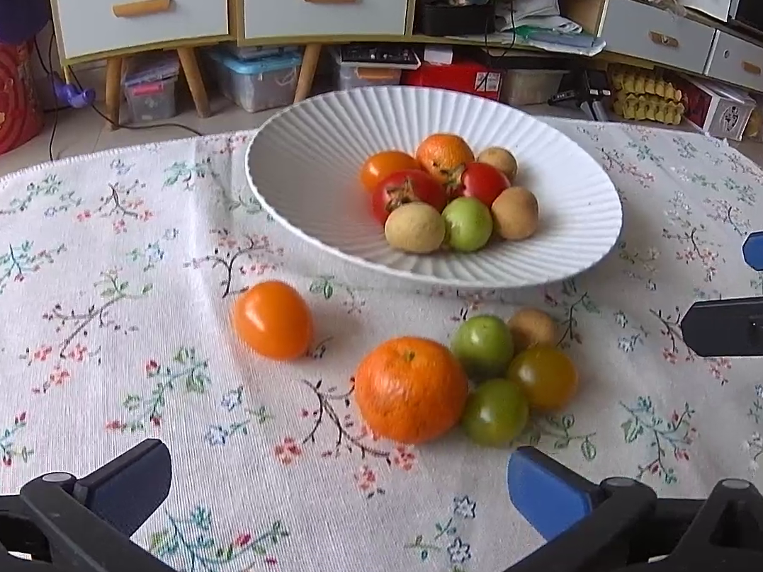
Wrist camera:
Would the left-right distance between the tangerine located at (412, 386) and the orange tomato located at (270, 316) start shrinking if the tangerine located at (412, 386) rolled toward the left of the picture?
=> yes
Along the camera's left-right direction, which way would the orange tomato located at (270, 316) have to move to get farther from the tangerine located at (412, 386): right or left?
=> left
